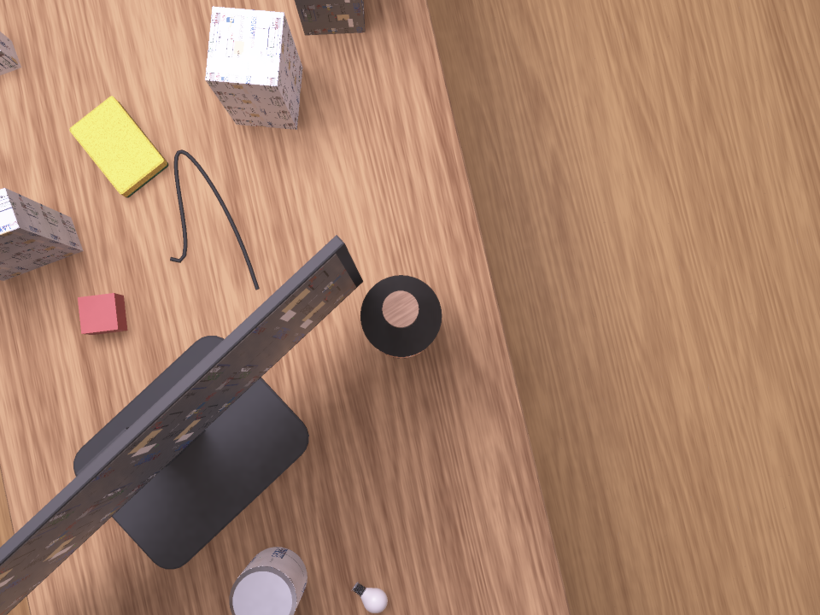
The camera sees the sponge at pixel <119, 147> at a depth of 115.7 centimetres.
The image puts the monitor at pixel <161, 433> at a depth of 79.4 centimetres.
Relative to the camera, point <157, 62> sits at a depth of 119.2 centimetres.
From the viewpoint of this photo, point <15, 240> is 102.3 centimetres away.
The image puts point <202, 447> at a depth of 115.8 centimetres.
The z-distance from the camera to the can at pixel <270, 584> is 103.9 centimetres.
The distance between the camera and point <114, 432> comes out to 115.8 centimetres.
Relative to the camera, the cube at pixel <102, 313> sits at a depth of 113.6 centimetres.
